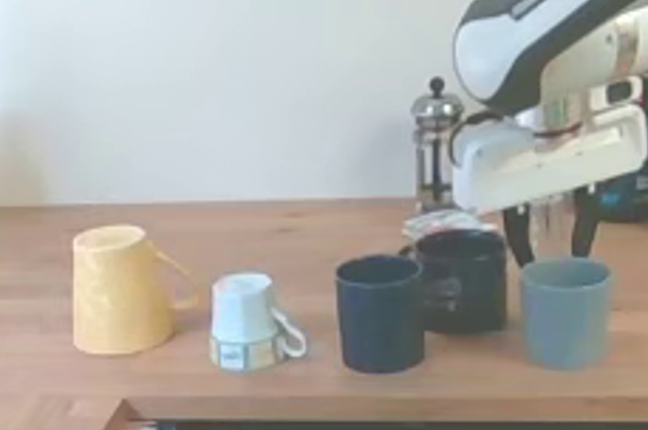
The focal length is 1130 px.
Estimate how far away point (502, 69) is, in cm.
88.6
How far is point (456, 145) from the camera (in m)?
1.052
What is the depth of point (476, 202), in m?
1.068
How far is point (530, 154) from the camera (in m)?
1.068
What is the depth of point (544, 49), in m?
0.841
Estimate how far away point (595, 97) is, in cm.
103.7
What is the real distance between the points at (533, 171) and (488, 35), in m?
0.217
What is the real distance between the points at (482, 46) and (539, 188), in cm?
22.6
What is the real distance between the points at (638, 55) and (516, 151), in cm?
16.8
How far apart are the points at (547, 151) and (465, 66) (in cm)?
19.1
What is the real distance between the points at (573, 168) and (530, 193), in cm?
4.9
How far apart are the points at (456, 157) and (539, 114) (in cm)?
8.4
